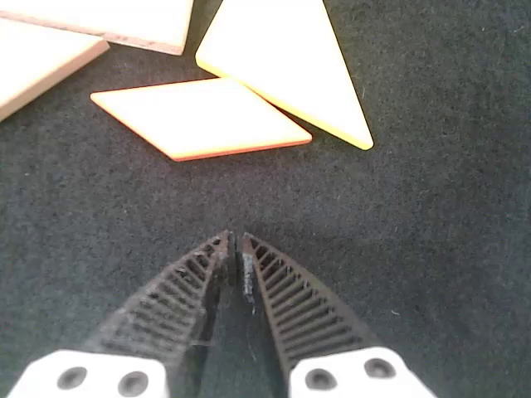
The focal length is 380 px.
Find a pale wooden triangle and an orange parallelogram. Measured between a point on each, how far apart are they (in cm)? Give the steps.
Pale wooden triangle: at (34, 58), depth ≈ 12.3 cm
Orange parallelogram: at (198, 116), depth ≈ 12.5 cm
Gap in the image plane ≈ 5.6 cm
Depth gap = 12.5 − 12.3 = 0.2 cm
Straight-line distance = √(gap in the image plane² + depth gap²) = √(5.6² + 0.2²) = 5.6 cm
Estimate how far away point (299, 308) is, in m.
0.09
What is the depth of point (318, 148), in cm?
13.7
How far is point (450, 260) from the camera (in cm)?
13.9
